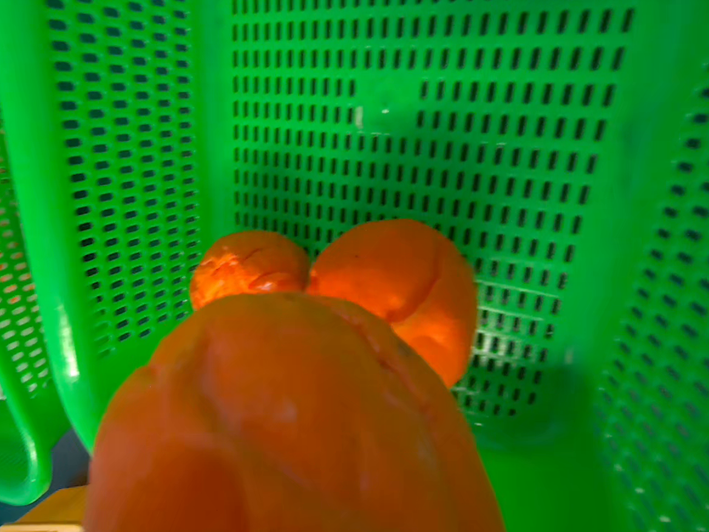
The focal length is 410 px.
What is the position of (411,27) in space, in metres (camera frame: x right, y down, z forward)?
(0.023, -0.096, 0.179)

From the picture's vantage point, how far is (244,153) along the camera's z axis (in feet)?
0.725

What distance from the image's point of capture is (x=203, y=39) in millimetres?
205

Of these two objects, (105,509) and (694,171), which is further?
(694,171)

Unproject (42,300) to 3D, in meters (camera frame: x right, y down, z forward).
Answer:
(-0.147, 0.015, 0.170)

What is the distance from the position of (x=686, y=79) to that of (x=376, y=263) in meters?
0.118

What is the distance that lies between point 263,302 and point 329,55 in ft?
0.505

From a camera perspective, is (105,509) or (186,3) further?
(186,3)

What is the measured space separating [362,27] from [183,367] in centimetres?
16.8

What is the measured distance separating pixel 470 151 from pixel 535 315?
7.5cm

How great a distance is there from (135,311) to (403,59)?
177 millimetres

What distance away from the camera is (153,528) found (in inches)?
2.18

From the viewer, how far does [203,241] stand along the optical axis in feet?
0.772

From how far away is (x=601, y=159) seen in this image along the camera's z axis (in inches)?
6.94

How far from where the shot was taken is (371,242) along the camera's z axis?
0.539ft

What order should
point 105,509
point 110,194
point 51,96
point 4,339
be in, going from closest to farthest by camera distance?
point 105,509
point 51,96
point 110,194
point 4,339

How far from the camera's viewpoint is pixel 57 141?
0.153 m

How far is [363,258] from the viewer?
0.161 m

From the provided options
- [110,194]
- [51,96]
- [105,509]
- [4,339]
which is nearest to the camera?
[105,509]

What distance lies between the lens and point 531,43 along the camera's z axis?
0.557 feet

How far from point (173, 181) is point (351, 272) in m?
0.120

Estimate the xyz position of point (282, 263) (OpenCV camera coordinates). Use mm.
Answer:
(-35, -1, 192)

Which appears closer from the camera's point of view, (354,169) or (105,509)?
(105,509)
